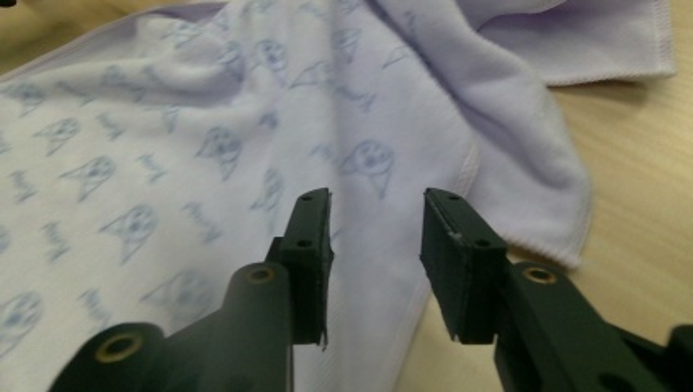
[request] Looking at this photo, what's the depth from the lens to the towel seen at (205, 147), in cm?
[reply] Its depth is about 20.6 centimeters.
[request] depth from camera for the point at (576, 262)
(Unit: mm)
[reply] Roughly 140 millimeters from the viewpoint.
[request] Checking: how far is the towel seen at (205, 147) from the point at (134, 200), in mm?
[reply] Approximately 47 millimeters.
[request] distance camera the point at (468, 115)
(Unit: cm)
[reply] I'd estimate 19.3 centimeters.
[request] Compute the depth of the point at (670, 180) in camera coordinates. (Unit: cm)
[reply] 15.5 centimeters.
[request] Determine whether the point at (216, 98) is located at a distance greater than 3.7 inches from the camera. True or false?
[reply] True
